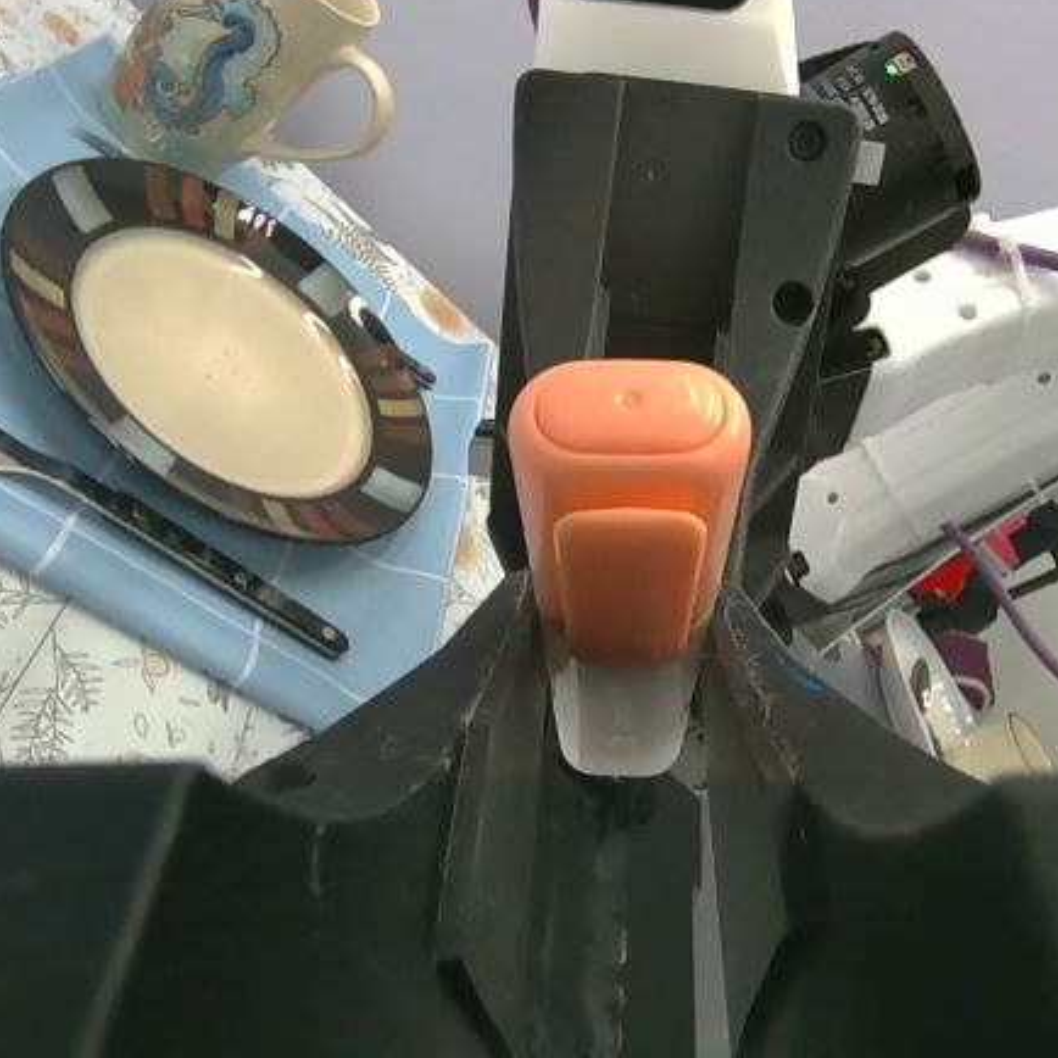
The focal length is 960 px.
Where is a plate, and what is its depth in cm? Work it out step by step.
Pixel: (193, 325)
Endpoints: (18, 195), (418, 502)
Size in pixels = √((418 - 18)² + (502 - 195)²) = 504 px
Actual size ≈ 21.9 cm
Depth = focal length · actual size / size in pixels = 960 · 21.9 / 504 = 41.7 cm
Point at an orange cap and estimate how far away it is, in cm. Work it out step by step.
Pixel: (627, 447)
Endpoints: (522, 513), (734, 513)
Size in pixels = 734 - 522 = 212 px
Actual size ≈ 2.4 cm
Depth = focal length · actual size / size in pixels = 960 · 2.4 / 212 = 10.9 cm
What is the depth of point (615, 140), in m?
0.19
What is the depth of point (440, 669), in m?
0.10
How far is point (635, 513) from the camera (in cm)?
10.4
